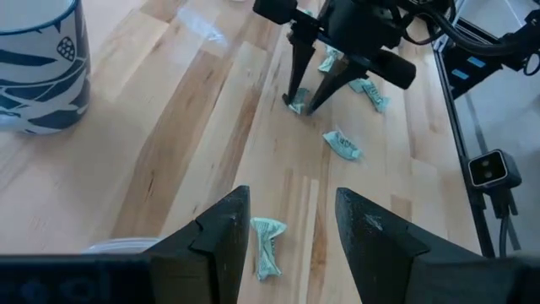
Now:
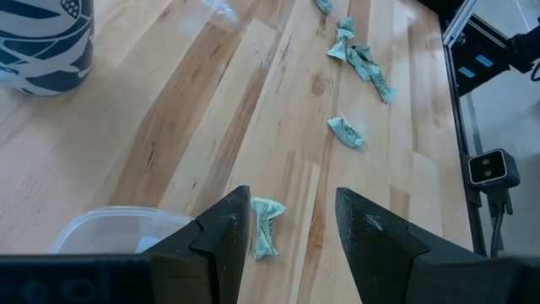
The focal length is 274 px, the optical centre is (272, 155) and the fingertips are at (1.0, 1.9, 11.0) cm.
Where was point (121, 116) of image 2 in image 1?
[120, 148]
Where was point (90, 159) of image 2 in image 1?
[92, 192]
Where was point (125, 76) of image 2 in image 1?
[122, 108]
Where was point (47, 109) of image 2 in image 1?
[49, 146]
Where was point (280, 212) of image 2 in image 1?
[281, 230]
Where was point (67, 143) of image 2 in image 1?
[69, 178]
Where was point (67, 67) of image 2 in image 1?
[66, 106]
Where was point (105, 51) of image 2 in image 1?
[103, 86]
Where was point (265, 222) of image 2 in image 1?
[266, 242]
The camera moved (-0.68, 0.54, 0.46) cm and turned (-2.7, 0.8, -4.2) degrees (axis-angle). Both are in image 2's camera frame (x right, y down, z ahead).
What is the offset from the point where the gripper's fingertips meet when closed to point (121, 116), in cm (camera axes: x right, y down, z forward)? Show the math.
Match in image 1: (120, 148)
Lens distortion: small
Without the rotation = (120, 148) rotated by (2.7, -0.8, 4.2) degrees = (116, 124)
Parallax in y = 124 - 116 = 8 px, too small to triangulate
Depth ≈ 22.9 cm
Right of the camera = (x - centre x) · depth / focal length = (121 - 272) · 22.9 / 274 = -12.6 cm
Down from the camera = (y - centre y) · depth / focal length = (116 - 155) · 22.9 / 274 = -3.3 cm
Offset = (right, down, depth) - fingertips = (-12.6, -3.3, 22.9) - (1.0, 1.9, 11.0) = (-13.6, -5.2, 11.9) cm
If I closed now, would that point be between the fingertips? no
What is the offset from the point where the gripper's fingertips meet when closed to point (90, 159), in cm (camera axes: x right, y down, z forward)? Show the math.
Match in image 1: (92, 192)
Lens distortion: small
Without the rotation = (92, 192) rotated by (2.7, -0.8, 4.2) degrees = (85, 166)
Parallax in y = 166 - 159 = 7 px, too small to triangulate
Depth ≈ 20.6 cm
Right of the camera = (x - centre x) · depth / focal length = (90 - 272) · 20.6 / 274 = -13.7 cm
Down from the camera = (y - centre y) · depth / focal length = (159 - 155) · 20.6 / 274 = 0.3 cm
Offset = (right, down, depth) - fingertips = (-13.7, 0.3, 20.6) - (1.0, 1.9, 11.0) = (-14.7, -1.6, 9.6) cm
If I closed now, would that point be between the fingertips? no
